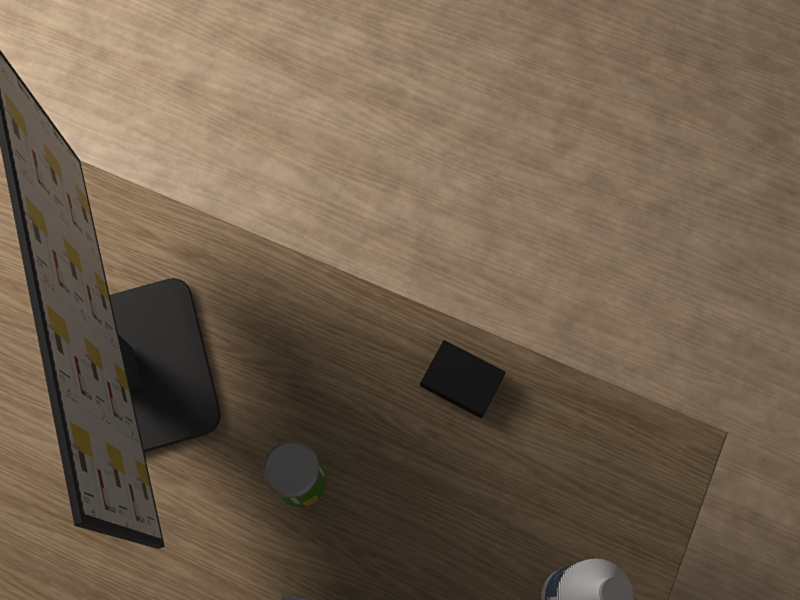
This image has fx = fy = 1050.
Along the camera's viewing axis, the can at 294,473 is 4.0 ft out.
The depth at point 68,281 is 3.6 ft.
Along the camera's viewing axis, the monitor at 92,337 is 3.7 ft out.
Of point 612,594 and point 486,376, the camera is closer to point 612,594.
Point 195,432 is more remote from the camera than point 37,249 by 1.2 ft.
